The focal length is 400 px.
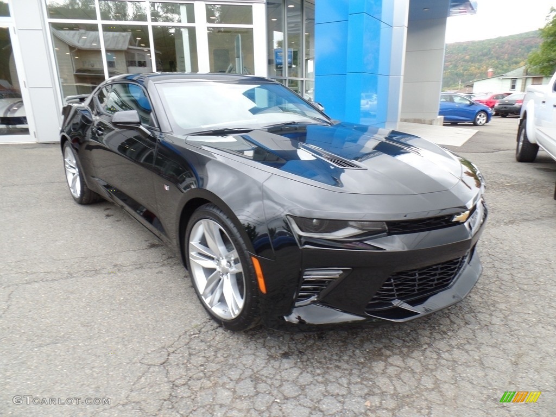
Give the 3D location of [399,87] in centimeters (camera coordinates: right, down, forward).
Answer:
(312, -311, 1012)

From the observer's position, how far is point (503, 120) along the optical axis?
21.5 metres

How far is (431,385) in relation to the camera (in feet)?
6.40

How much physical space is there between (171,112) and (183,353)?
1.72 meters

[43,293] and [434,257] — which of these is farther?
[43,293]

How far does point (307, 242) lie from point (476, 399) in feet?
3.56

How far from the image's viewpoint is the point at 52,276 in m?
3.05

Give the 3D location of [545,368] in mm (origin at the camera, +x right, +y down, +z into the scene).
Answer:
(1381, 826, 2041)

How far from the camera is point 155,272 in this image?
3.13 m

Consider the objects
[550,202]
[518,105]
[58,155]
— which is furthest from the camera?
[518,105]

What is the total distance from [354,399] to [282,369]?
0.40m

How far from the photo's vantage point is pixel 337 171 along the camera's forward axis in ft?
7.04

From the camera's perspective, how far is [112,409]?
5.96ft

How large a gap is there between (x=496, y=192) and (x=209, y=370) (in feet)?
15.5

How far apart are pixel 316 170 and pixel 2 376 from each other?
193 cm

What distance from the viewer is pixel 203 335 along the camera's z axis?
92.5 inches

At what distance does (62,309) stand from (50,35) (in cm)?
886

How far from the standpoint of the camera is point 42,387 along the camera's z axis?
76.3 inches

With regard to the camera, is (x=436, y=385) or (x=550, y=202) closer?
(x=436, y=385)

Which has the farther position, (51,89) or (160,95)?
(51,89)

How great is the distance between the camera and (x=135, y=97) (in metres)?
3.41

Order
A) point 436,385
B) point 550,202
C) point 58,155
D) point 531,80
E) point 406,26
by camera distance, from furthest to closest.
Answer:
point 531,80, point 406,26, point 58,155, point 550,202, point 436,385

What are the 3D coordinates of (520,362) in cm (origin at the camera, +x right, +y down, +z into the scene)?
(128, 81, 209)
